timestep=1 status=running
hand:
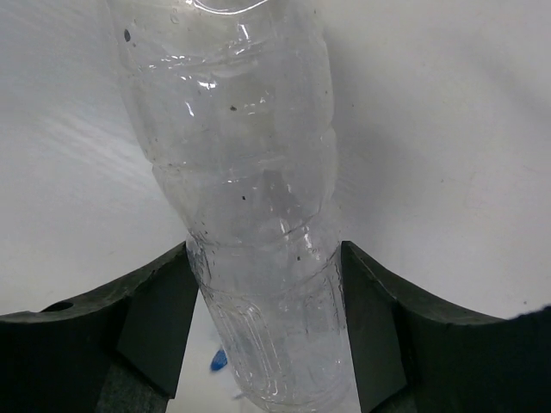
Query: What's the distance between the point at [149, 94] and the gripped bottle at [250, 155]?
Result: Estimated: 0.047m.
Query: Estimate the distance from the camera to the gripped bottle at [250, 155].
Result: Maybe 0.134m.
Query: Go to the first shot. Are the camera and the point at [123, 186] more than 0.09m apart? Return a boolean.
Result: True
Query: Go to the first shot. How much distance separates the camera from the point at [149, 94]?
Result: Its depth is about 0.134m.
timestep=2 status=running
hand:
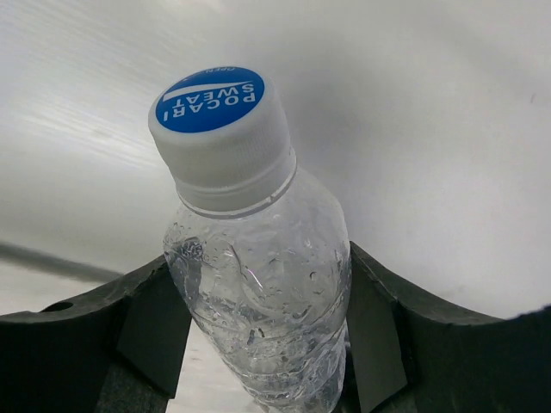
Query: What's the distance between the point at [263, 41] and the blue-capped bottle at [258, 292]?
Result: Just about 0.155m.
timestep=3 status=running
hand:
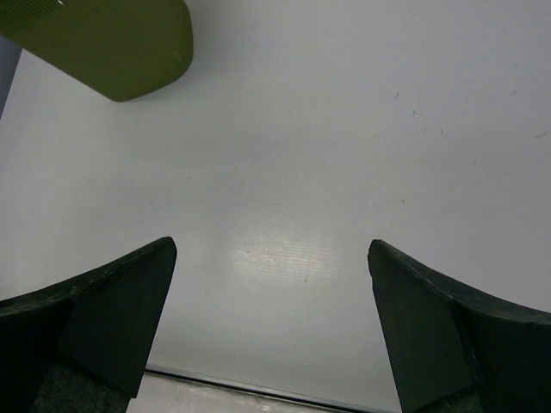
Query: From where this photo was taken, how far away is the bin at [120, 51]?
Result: Estimated at 0.495m.
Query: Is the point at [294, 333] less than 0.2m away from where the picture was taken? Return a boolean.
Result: False
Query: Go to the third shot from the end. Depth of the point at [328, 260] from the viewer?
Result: The point at [328, 260] sits about 0.150m away.
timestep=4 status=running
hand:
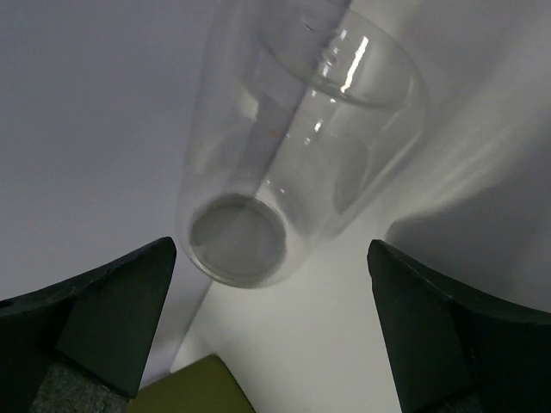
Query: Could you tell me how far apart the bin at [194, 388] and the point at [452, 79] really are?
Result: 0.396m
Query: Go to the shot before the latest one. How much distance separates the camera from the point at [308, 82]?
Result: About 0.507m from the camera.
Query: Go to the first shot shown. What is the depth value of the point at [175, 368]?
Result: It's 0.116m away.
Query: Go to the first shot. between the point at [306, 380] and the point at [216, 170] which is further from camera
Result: The point at [306, 380] lies farther out.
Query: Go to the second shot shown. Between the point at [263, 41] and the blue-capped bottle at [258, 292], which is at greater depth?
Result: It's the point at [263, 41].
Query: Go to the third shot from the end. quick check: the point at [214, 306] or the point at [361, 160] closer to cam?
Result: The point at [214, 306], by the look of it.
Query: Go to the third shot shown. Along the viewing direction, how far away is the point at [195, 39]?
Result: The point at [195, 39] sits about 0.596m away.
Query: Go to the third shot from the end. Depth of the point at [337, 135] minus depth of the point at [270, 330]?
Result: By about 0.113m.
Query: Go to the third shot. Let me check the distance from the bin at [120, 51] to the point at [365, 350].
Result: They're about 0.531m apart.
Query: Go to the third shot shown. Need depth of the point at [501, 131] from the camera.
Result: It's 0.411m away.
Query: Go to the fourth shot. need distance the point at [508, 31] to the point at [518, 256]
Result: About 0.066m, straight-line.
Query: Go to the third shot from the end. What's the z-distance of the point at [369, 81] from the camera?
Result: Looks like 0.219m.
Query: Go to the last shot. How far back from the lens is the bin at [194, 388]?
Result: 0.375m, roughly.
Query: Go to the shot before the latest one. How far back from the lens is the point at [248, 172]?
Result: Somewhere near 0.500m.
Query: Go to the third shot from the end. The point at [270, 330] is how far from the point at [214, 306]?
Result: Roughly 0.022m in a straight line.
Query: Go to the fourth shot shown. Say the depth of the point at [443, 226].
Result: 0.122m, roughly.
